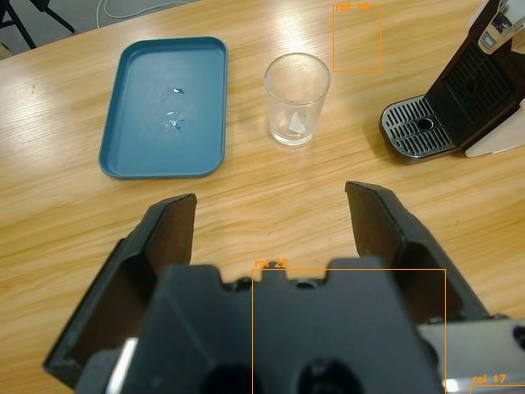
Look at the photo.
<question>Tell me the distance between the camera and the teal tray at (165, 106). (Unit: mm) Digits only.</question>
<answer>359</answer>
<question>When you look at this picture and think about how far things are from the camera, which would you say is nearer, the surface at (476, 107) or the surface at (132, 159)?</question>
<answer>surface at (476, 107)</answer>
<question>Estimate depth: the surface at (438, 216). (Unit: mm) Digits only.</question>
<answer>300</answer>
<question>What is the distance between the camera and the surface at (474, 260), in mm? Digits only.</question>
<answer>284</answer>
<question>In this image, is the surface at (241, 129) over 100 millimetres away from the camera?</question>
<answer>yes</answer>
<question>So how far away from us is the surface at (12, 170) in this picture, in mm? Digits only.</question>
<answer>339</answer>
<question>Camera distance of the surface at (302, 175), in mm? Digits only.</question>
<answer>323</answer>
